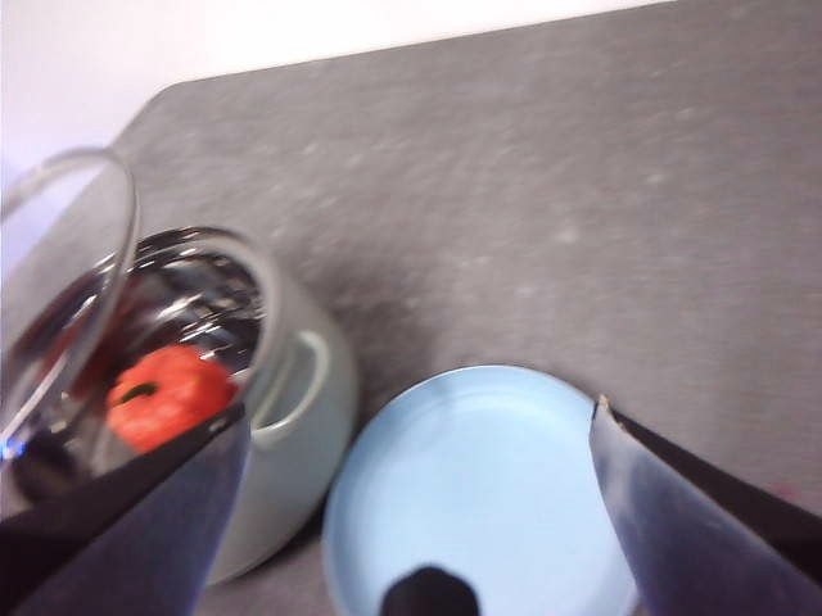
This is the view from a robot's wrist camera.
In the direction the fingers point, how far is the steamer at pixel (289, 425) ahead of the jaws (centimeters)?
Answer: About 15.9 cm.
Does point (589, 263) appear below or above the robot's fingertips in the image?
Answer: Point (589, 263) appears above the robot's fingertips in the image.
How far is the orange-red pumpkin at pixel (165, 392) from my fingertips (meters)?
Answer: I estimate 0.307 m.
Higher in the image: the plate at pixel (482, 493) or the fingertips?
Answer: The fingertips are higher in the image.
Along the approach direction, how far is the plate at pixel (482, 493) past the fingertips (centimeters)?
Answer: 19.2 cm in the pointing direction.
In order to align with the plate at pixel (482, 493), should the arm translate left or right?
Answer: Right, judging by the image.
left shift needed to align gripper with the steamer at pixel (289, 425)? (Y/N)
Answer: Y
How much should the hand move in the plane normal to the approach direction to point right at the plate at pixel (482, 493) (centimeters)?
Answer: You'd move 4.0 cm right and 17.7 cm down.
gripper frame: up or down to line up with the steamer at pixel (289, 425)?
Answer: It's down in the gripper's frame.
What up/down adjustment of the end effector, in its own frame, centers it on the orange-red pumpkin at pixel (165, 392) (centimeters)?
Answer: Move the gripper 12.1 cm down.
